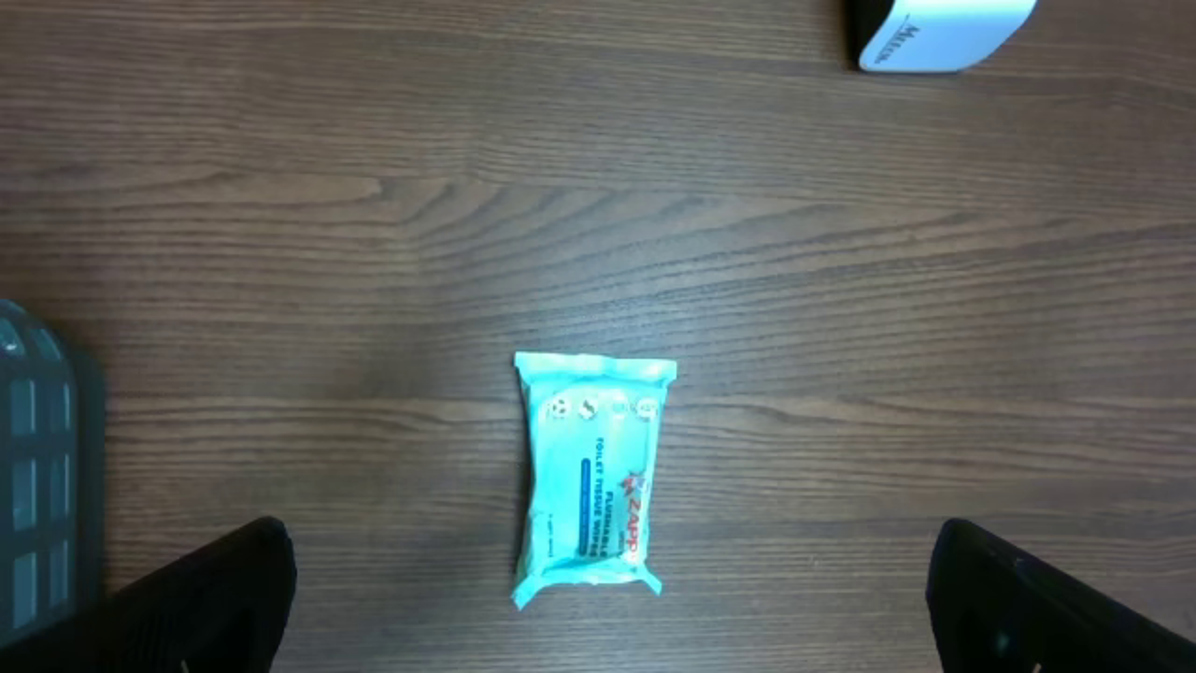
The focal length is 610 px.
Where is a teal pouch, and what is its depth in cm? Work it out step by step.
Location: (591, 395)
Edge pixels: (592, 583), (596, 355)
Size in the image = √((596 - 592)² + (583 - 355)²) = 228 px
Real size ≈ 12.0 cm
Depth = focal length × real size / size in the image = 610 × 12.0 / 228 = 32.1 cm
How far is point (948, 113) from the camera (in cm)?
39.5
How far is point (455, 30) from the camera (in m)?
0.35
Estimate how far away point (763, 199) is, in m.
0.37
